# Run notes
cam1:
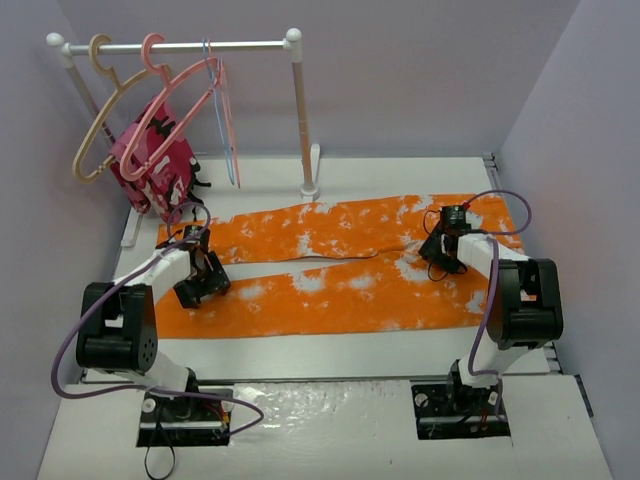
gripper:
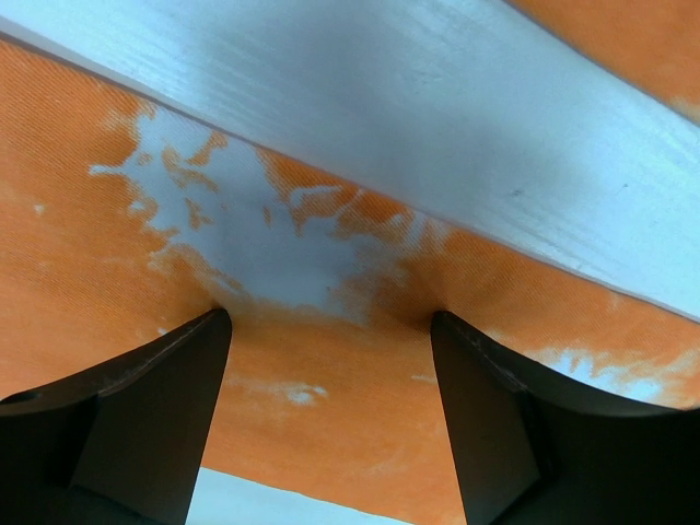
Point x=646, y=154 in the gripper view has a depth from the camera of 5 in.
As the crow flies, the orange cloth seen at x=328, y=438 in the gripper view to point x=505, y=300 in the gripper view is 4 in.
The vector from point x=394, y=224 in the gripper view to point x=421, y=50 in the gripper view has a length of 2 in.
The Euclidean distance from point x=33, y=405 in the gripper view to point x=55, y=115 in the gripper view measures 3 in.
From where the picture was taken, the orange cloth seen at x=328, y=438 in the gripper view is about 7 in away.
